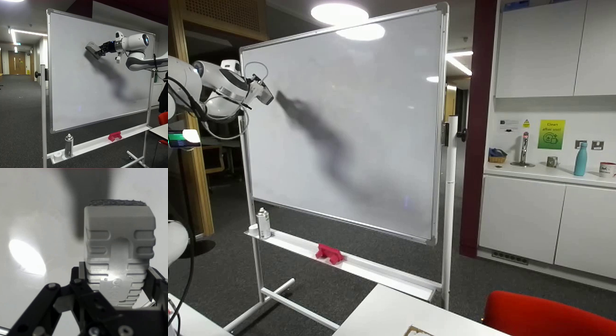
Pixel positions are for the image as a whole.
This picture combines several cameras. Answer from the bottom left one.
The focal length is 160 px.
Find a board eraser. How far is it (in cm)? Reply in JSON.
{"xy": [120, 224], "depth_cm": 12.7}
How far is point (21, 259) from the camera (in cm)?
26.1
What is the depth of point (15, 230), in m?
0.235
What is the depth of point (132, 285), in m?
0.151
